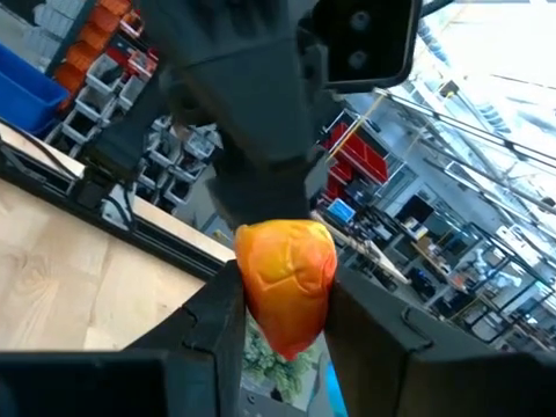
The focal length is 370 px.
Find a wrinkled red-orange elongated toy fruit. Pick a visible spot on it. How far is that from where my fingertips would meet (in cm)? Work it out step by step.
Where the fingertips would meet: pixel (280, 274), depth ≈ 10.9 cm
Wrinkled red-orange elongated toy fruit: pixel (284, 248), depth ≈ 9.0 cm
Ahead = object depth − fingertip depth = 9.0 − 10.9 = -1.9 cm
Right of the fingertips ≈ -0.1 cm
Down from the fingertips ≈ -1.0 cm
Total distance = √(ahead² + right² + down²) = √((-1.9)² + (-0.1)² + (-1.0)²) = 2.1 cm
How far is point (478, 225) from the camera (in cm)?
560.3
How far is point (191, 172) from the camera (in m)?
2.320
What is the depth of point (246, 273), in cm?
9.1
